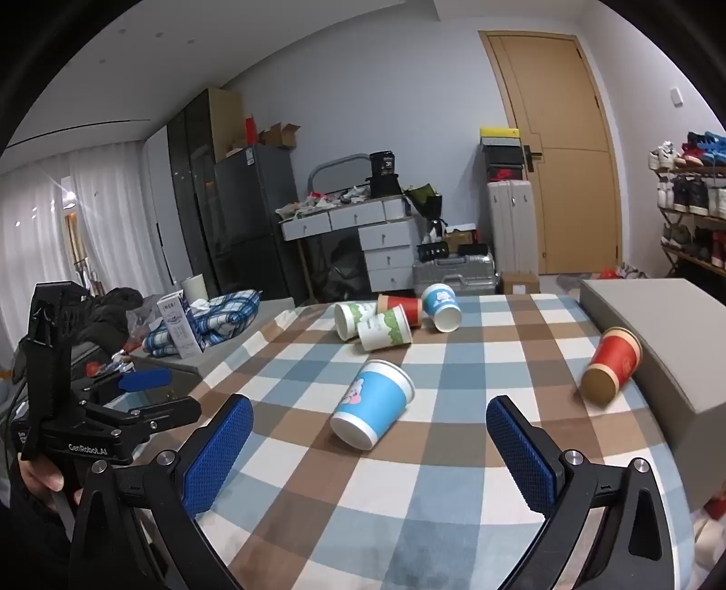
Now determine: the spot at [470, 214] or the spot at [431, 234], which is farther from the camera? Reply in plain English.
The more distant is the spot at [470, 214].
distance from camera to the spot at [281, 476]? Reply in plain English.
Roughly 0.25 m from the viewpoint.
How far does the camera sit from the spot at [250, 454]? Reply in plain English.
Looks like 0.28 m.
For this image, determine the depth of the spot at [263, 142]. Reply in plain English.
Roughly 2.02 m.
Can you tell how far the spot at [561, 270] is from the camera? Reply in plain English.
Close to 1.85 m.
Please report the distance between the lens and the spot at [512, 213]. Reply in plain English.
The depth is 1.43 m.
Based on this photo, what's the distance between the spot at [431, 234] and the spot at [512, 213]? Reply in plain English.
Looks like 0.51 m.
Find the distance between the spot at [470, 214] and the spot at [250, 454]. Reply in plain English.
Best guess: 2.12 m.
